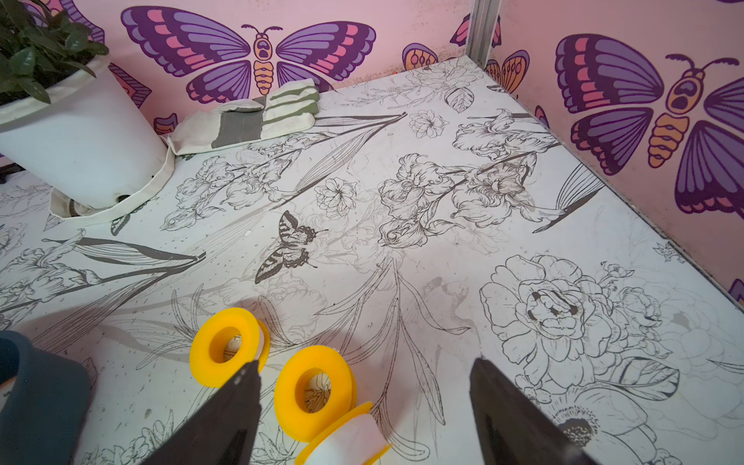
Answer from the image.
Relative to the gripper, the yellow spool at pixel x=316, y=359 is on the left.
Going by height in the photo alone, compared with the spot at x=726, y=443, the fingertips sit higher.
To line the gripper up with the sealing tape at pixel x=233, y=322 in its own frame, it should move 117 mm left and 83 mm down.
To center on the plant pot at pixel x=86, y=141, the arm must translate left.
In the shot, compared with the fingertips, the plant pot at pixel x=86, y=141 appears higher.
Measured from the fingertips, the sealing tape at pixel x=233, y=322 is 178 mm away.
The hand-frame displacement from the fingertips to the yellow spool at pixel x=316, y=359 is 40 mm left, 89 mm down and 77 mm forward.
